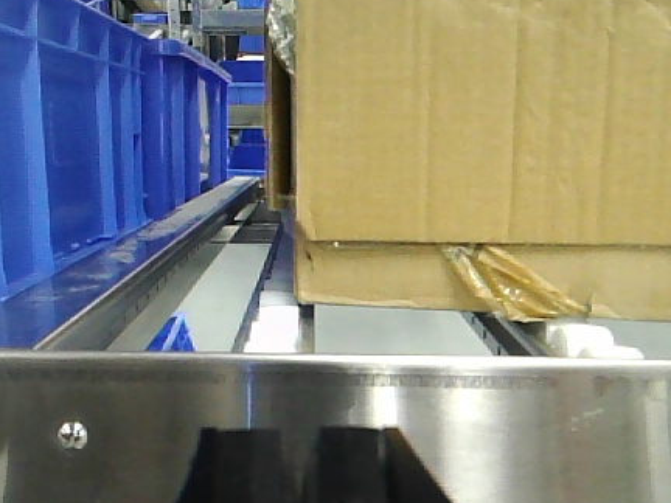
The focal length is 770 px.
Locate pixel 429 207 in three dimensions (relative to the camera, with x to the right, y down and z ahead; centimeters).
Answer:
(4.7, -2.2, 39.0)

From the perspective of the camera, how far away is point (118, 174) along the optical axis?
584mm

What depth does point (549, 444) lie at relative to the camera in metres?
0.244

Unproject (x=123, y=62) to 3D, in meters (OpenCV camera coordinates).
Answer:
(-0.162, -0.145, 0.588)

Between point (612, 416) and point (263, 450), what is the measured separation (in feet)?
0.568

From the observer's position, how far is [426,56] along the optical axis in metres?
0.381

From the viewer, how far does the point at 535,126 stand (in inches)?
14.94

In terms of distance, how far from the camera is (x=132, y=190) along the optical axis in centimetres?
62.8

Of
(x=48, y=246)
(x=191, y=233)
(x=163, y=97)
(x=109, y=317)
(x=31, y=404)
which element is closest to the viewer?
(x=31, y=404)

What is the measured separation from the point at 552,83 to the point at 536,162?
3.8cm

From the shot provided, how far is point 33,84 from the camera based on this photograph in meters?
0.402

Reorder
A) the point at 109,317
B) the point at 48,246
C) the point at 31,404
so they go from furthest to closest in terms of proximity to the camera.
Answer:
1. the point at 48,246
2. the point at 109,317
3. the point at 31,404

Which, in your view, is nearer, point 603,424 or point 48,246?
point 603,424

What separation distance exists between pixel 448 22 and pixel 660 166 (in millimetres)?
122

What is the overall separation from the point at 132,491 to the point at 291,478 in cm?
15.9

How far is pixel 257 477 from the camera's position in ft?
0.311

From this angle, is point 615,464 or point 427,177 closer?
point 615,464

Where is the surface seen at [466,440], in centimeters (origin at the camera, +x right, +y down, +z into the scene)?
(4.1, 5.9, 24.1)

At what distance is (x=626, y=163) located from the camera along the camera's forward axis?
377 millimetres

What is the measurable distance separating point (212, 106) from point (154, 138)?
259 mm

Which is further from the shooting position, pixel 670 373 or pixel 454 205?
pixel 454 205

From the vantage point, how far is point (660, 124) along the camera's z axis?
373 mm

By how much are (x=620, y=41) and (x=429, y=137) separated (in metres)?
0.096
